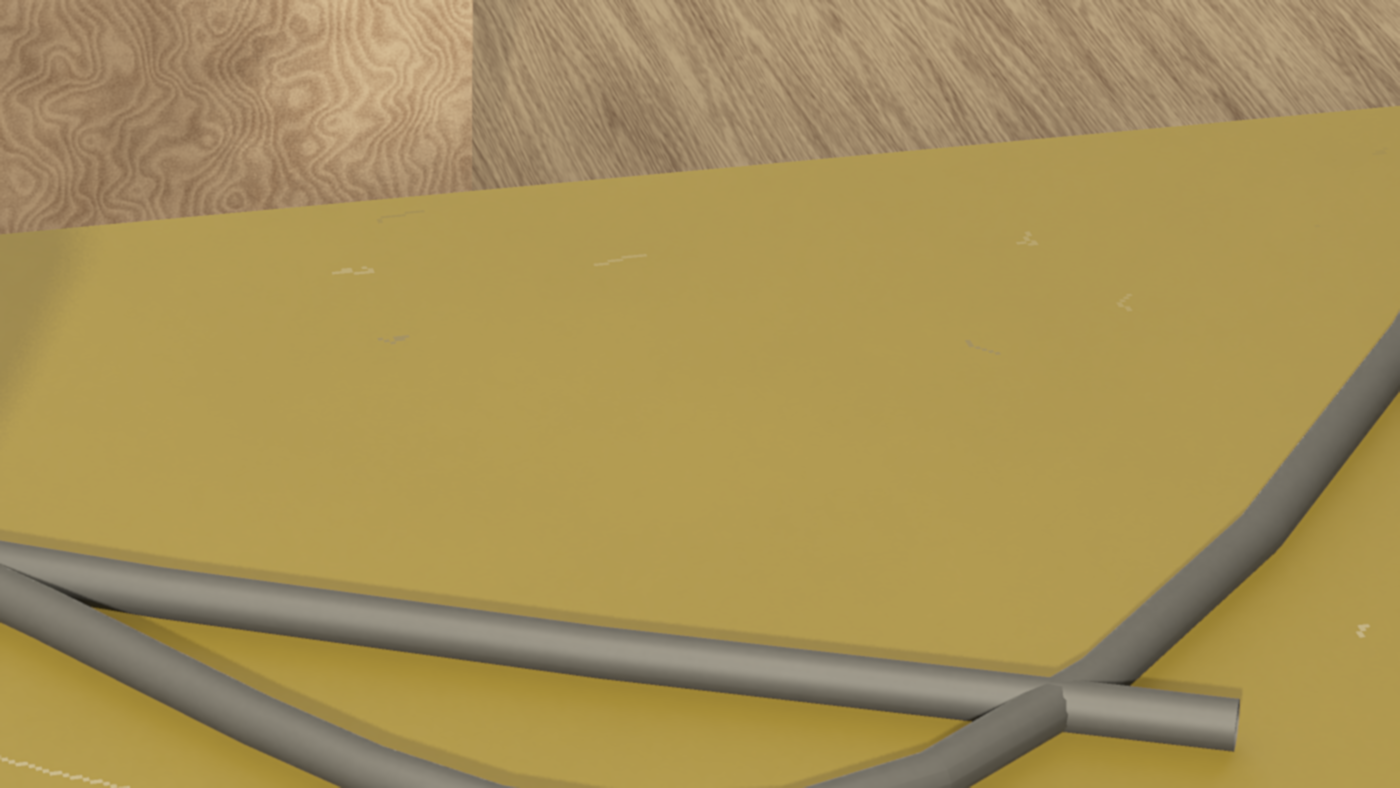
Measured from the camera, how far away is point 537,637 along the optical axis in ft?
2.191

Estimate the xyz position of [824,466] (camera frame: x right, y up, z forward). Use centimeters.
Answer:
(1.6, -0.9, 71.9)

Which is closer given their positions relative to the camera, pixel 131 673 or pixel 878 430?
pixel 131 673

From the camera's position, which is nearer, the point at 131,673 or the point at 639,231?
the point at 131,673

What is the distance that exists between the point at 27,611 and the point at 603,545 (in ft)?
0.245

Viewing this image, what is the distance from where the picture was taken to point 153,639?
66.5 centimetres

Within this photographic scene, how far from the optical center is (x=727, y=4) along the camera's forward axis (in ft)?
10.104

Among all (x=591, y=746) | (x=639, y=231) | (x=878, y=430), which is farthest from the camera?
(x=639, y=231)

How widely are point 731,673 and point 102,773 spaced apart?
7.6cm

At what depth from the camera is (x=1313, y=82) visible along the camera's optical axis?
3.004 metres

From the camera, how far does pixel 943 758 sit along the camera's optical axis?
0.644 m

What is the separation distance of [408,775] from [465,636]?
0.112ft

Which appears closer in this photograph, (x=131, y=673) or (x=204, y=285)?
(x=131, y=673)

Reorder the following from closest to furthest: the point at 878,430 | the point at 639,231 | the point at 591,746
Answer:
the point at 591,746 < the point at 878,430 < the point at 639,231

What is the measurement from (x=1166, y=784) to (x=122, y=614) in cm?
13.1

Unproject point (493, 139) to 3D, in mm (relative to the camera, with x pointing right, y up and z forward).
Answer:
(-109, 134, 2918)

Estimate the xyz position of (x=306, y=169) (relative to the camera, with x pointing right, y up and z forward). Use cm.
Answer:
(-19.1, 10.9, 269.8)

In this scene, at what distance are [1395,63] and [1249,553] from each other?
93.19 inches

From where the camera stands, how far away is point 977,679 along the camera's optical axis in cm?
66.0

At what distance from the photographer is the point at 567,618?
68.3 centimetres

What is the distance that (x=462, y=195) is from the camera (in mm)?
788

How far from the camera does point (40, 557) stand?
68.1cm

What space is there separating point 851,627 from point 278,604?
70mm
